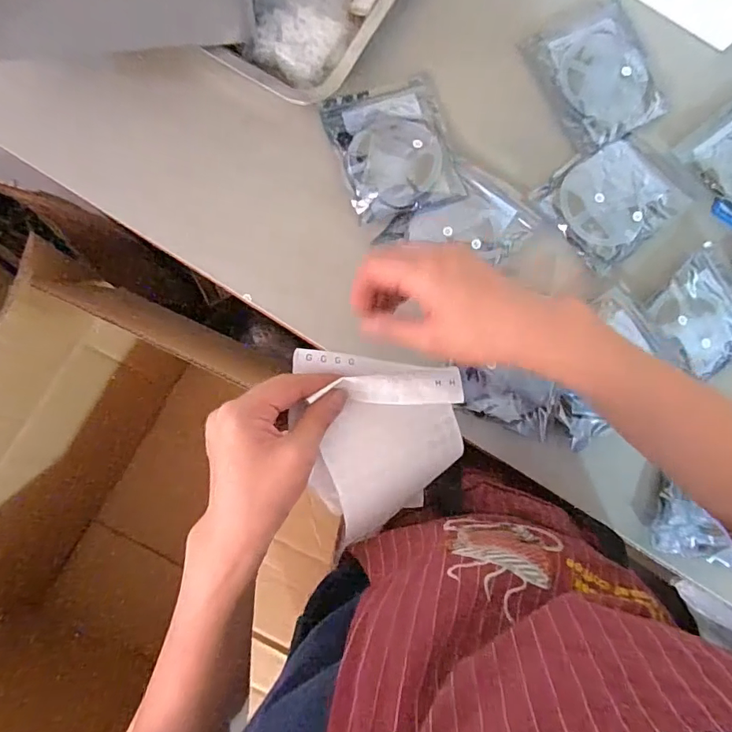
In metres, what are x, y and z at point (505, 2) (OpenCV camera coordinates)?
(0.161, -0.418, 0.538)

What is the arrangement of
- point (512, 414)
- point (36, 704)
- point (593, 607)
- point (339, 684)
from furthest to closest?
point (36, 704), point (512, 414), point (593, 607), point (339, 684)

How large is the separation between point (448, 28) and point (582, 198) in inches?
9.70

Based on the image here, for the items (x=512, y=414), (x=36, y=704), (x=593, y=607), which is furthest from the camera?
(x=36, y=704)

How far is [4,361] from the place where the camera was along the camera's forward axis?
53.6cm

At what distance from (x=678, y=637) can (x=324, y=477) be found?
0.756 feet

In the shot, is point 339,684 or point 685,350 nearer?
point 339,684

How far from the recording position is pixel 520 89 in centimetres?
53.5

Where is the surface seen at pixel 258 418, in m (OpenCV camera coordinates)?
(-0.069, 0.034, 0.310)

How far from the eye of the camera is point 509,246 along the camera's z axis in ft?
1.647

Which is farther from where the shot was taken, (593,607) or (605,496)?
(605,496)

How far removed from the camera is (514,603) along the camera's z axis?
11.45 inches

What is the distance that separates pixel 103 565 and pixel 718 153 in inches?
44.08

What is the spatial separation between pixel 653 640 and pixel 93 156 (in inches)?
25.22

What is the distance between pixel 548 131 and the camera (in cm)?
52.9

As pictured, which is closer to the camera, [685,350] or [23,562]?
[685,350]

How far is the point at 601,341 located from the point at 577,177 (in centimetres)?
29.1

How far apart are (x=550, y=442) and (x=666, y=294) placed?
21.2 cm

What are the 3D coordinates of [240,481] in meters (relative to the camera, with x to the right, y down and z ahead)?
(-0.078, 0.072, 0.303)

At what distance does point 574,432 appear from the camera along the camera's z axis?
1.617 feet

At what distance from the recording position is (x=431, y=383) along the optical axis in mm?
364

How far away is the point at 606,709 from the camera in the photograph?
195 millimetres

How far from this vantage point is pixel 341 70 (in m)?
0.467
